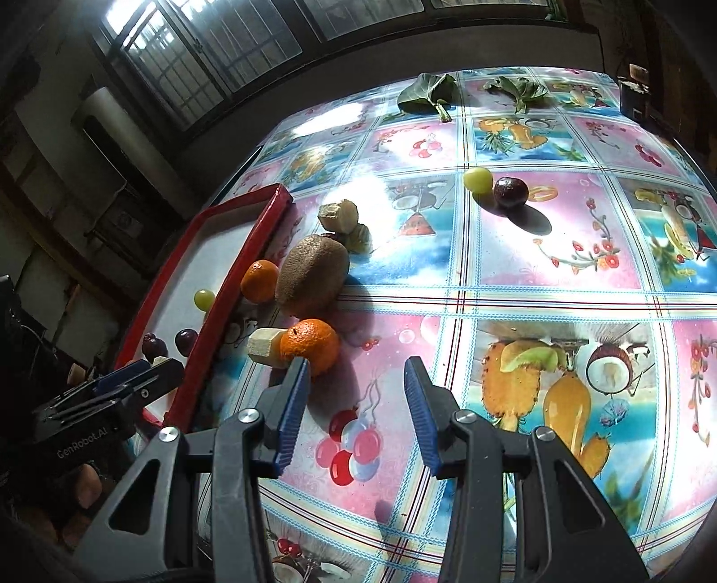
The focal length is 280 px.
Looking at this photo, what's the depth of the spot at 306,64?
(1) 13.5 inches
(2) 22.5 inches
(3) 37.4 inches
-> (3)
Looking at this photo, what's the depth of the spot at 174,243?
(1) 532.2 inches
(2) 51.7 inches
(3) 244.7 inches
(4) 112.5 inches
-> (2)
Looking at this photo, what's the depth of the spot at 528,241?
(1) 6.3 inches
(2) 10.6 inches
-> (1)
